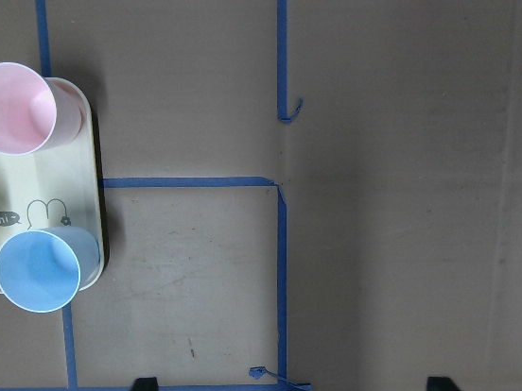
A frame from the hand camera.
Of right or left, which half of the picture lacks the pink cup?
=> right
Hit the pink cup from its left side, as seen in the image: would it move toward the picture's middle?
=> yes
